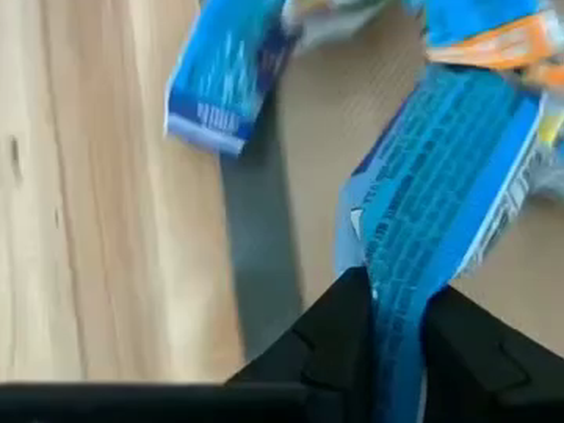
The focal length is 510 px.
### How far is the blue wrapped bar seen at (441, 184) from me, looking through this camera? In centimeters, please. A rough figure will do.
Approximately 9 cm

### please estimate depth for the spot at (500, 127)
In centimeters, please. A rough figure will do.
Approximately 10 cm

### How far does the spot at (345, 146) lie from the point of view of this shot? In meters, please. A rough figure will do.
Approximately 0.19 m

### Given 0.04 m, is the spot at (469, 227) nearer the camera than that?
No

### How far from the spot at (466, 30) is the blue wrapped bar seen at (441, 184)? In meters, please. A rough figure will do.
Approximately 0.05 m

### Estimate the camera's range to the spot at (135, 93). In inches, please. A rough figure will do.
Approximately 8 in

